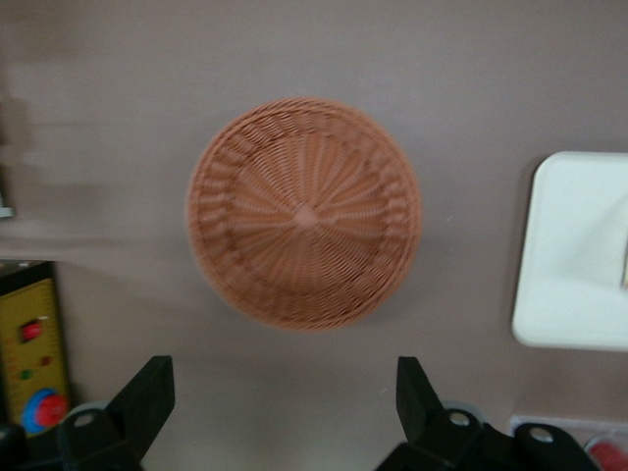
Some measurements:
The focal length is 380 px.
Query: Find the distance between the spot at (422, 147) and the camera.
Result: 50.1 centimetres.
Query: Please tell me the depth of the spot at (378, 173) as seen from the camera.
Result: 49.0 centimetres.
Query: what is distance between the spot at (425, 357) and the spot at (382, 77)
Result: 39.7 centimetres.
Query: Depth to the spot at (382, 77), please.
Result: 48.7 centimetres.
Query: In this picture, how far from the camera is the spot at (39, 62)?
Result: 50.9 centimetres.
